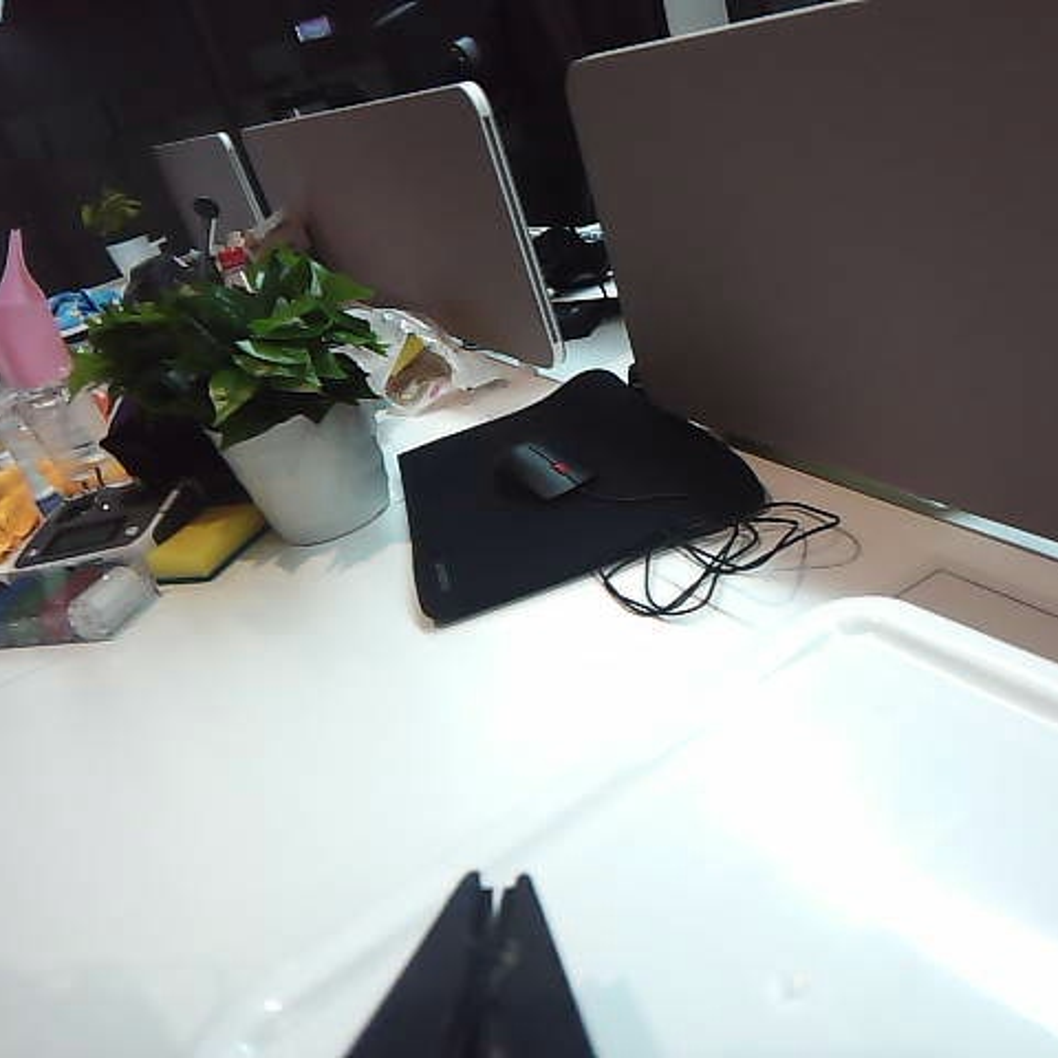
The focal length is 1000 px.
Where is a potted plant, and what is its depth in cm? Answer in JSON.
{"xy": [256, 364], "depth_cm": 81.6}
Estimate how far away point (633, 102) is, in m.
0.776
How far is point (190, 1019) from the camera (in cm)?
49.4
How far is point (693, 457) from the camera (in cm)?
85.8
